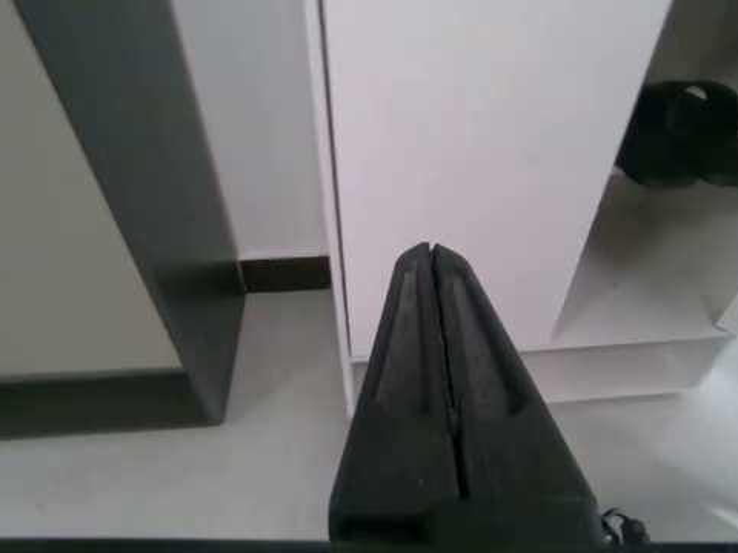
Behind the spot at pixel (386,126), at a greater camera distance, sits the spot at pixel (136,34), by 76 millimeters.
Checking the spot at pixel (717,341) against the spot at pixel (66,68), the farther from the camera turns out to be the spot at pixel (717,341).
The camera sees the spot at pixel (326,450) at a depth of 605 millimeters.
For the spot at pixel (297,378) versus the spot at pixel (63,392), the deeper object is the spot at pixel (297,378).
